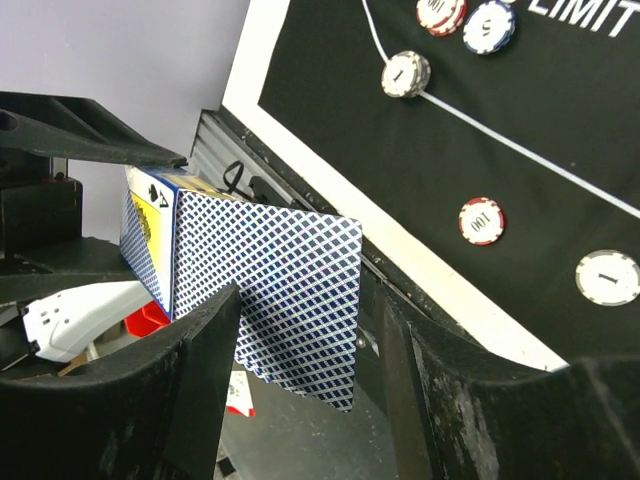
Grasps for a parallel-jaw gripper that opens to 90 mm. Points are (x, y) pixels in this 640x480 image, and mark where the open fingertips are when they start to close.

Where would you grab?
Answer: [[397, 109], [424, 43]]

